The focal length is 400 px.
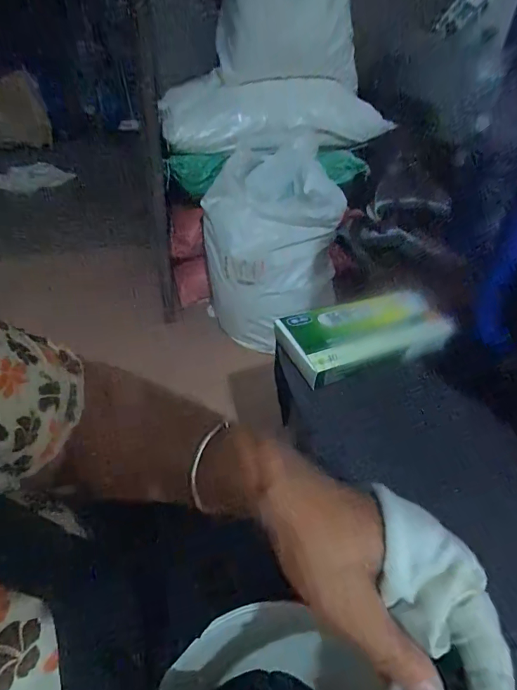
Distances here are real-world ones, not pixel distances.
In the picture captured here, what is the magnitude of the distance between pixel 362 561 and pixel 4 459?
187 millimetres

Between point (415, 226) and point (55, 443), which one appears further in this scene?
point (415, 226)

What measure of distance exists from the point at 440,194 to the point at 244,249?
2.667ft

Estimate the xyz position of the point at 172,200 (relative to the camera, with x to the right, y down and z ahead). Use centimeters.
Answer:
(-24.3, -40.7, 114.1)

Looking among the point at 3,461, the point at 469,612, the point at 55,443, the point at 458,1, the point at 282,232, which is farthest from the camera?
the point at 458,1

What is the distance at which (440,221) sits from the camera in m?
1.472

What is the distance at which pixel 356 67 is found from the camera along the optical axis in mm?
1163

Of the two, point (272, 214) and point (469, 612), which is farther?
point (272, 214)

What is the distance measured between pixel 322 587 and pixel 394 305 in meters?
0.325

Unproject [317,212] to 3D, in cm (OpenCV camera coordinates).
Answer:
(14.8, -33.5, 102.3)

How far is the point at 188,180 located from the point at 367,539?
1074mm

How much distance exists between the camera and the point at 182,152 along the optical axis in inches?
42.98

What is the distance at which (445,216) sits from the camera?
145.8 cm

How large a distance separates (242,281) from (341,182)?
492mm

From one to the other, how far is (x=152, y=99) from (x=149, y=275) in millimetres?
484

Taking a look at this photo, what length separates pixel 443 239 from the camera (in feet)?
4.985

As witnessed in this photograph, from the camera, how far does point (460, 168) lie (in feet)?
4.421

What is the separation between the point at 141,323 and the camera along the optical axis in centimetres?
122.6

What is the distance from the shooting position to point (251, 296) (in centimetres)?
107.3

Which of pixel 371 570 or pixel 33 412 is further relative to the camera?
pixel 33 412

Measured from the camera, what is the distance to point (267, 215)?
1.033 metres

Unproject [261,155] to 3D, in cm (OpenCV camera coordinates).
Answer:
(0.8, -50.0, 106.8)

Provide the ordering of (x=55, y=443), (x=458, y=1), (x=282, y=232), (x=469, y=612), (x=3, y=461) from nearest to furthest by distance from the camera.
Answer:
(x=469, y=612) → (x=3, y=461) → (x=55, y=443) → (x=282, y=232) → (x=458, y=1)
